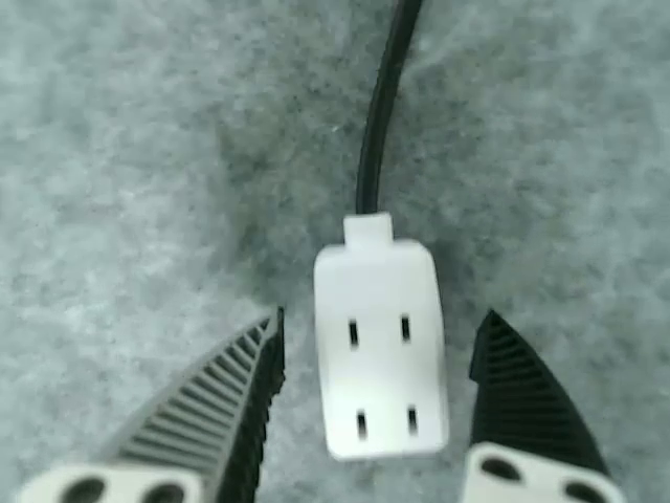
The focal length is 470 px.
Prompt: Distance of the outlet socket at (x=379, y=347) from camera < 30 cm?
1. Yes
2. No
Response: 1

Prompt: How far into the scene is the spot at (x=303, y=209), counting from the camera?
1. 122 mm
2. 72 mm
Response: 1

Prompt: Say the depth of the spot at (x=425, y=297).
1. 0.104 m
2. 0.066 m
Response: 1

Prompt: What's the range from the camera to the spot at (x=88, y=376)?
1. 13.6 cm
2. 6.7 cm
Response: 1

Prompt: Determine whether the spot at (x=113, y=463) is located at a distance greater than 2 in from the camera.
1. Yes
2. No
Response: 1

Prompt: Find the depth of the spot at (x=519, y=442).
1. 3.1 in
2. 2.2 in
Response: 1

